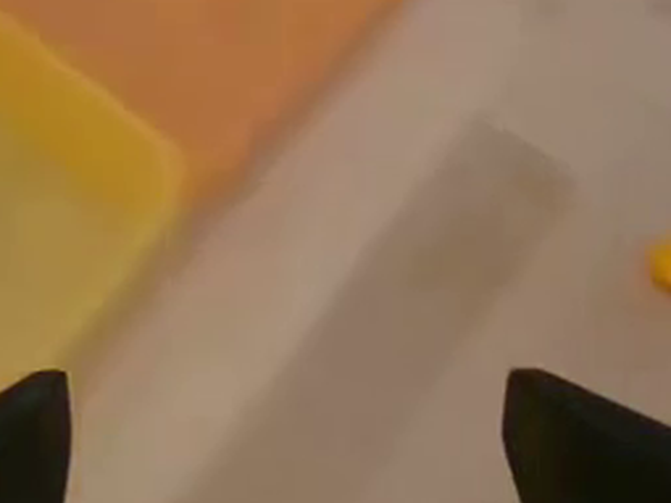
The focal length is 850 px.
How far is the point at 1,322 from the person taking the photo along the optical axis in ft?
0.896

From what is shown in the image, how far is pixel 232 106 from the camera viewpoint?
0.319m

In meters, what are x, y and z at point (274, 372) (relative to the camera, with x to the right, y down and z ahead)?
(-0.021, 0.042, 0.292)

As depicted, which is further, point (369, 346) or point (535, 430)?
point (369, 346)

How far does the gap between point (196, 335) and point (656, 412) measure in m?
0.168

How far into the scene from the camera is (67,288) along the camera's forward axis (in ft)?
0.925

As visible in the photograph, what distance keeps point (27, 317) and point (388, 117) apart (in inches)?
6.06

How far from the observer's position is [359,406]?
0.972 ft

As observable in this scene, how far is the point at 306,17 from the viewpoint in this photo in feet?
1.108

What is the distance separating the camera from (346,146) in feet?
1.067

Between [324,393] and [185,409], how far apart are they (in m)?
0.048

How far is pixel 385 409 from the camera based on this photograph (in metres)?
0.298

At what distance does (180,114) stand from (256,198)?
43mm

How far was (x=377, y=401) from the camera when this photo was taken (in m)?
0.298

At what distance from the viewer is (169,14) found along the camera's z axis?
1.061 feet

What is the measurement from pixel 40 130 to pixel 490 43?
0.182 m

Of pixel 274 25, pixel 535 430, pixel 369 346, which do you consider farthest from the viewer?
pixel 274 25

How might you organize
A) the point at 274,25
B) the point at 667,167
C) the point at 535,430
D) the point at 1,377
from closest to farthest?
the point at 535,430 < the point at 1,377 < the point at 274,25 < the point at 667,167

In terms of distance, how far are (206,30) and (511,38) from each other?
12.4cm

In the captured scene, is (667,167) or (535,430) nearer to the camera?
(535,430)

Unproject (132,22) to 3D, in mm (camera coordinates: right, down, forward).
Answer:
(-77, -87, 318)

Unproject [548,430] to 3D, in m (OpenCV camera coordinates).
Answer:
(0.023, 0.020, 0.098)
